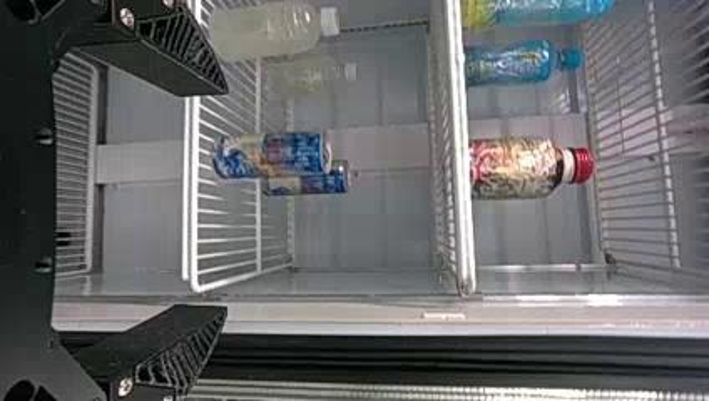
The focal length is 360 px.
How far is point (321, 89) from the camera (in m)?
0.582
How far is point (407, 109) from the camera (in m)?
0.720
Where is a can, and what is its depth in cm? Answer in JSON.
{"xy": [323, 184], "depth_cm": 54.5}
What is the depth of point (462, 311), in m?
0.323
